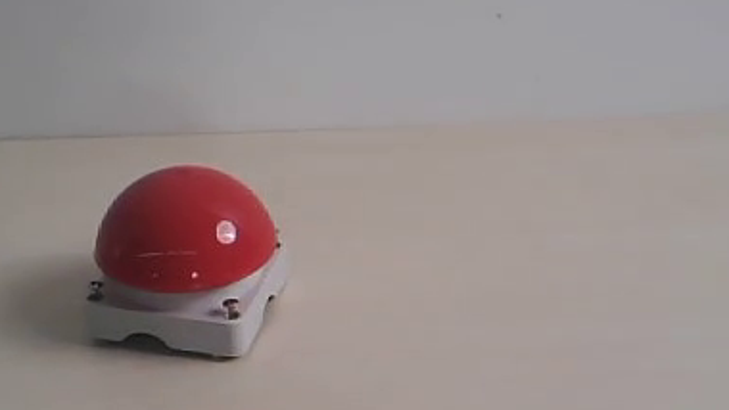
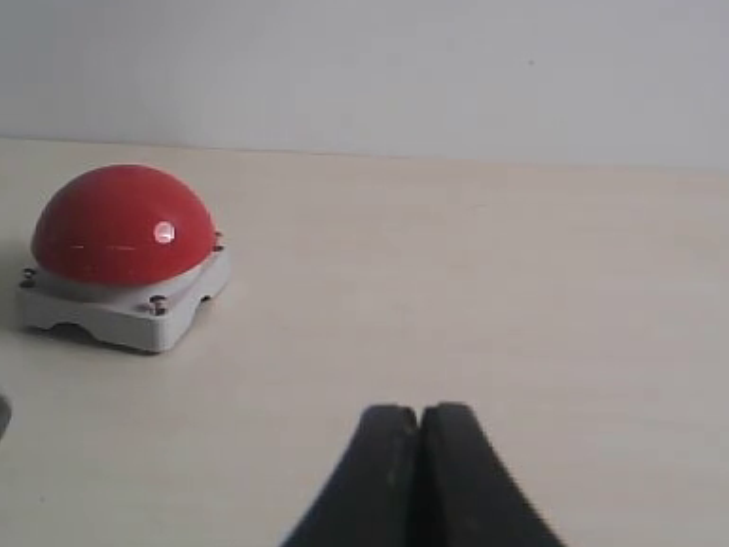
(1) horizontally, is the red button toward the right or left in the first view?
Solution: Left
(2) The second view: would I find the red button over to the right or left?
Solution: Left
